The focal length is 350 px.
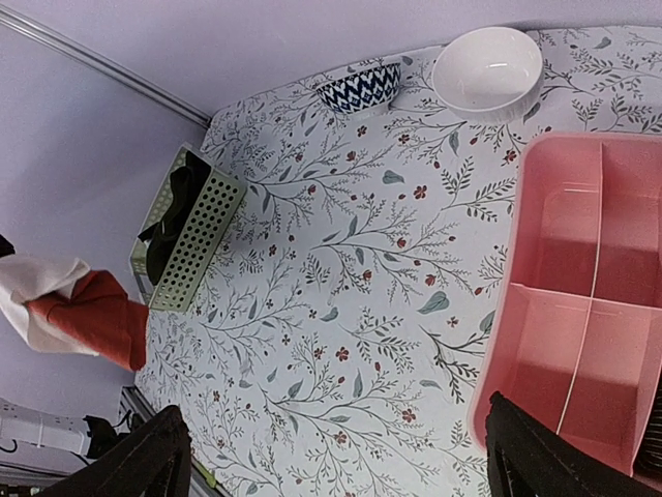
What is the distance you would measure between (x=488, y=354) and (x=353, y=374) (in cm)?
18.9

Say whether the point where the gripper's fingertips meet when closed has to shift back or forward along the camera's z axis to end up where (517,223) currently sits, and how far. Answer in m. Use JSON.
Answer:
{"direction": "forward", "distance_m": 0.129}

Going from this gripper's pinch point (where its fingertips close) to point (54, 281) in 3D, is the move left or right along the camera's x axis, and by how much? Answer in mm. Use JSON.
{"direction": "left", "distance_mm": 295}

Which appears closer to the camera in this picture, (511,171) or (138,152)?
(511,171)

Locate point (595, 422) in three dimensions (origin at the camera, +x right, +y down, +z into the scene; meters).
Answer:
(0.210, 0.142, 0.204)

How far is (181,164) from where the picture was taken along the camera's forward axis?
0.676 meters

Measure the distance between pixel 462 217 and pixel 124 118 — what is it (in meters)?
0.783

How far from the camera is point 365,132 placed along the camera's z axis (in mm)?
462

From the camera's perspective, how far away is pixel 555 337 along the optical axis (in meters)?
0.247

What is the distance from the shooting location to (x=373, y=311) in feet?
1.233

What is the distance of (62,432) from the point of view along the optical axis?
1.443 feet

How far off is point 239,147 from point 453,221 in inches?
18.94

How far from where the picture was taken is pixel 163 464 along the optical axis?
0.253 ft

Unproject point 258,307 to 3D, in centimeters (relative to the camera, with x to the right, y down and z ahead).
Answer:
(-10.8, 8.8, 49.8)

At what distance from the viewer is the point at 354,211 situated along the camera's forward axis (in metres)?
0.433

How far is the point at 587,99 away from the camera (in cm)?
27.7

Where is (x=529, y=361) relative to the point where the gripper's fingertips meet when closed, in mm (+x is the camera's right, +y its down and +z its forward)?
(164, 46, 163)

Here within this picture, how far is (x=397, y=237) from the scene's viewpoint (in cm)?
38.4

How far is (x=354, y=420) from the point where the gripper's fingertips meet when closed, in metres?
0.290

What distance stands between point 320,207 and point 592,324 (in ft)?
1.162

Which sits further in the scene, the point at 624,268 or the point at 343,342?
the point at 343,342

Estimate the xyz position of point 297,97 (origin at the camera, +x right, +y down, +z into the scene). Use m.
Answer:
(-0.064, -0.266, 0.595)

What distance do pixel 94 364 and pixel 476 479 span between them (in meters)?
0.848

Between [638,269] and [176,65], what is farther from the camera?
[176,65]

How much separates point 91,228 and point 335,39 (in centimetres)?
65.6

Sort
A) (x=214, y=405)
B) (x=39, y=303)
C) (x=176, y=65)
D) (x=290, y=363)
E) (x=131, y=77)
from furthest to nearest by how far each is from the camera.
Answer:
(x=131, y=77) → (x=176, y=65) → (x=214, y=405) → (x=290, y=363) → (x=39, y=303)

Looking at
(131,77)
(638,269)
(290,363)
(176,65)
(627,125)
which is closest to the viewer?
(638,269)
